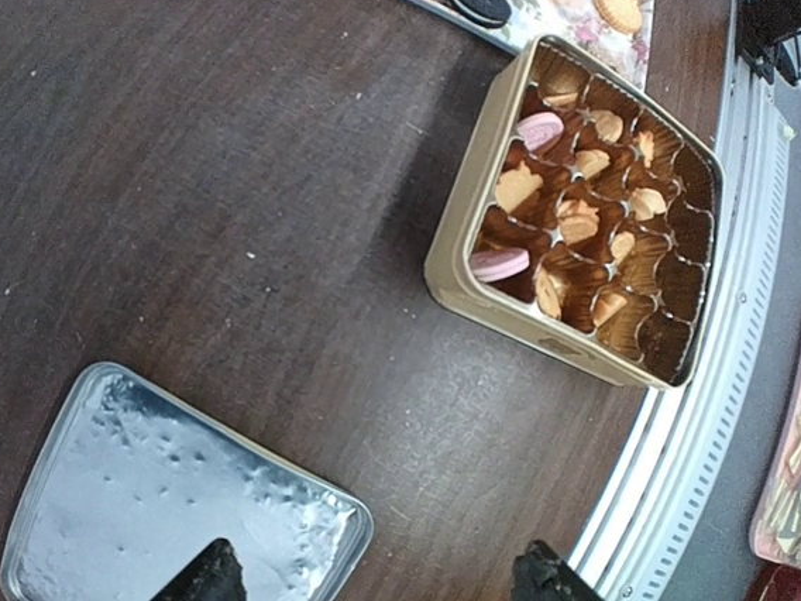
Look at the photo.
From the camera's view, which side of the gripper, right or left, is opposite the side the pink cookie at x=540, y=127 is on? Format: JSON Answer: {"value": "left"}
Which vertical rule-of-thirds line is the pink cookie at x=540, y=127 farther from: right or left? Format: JSON Answer: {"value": "left"}
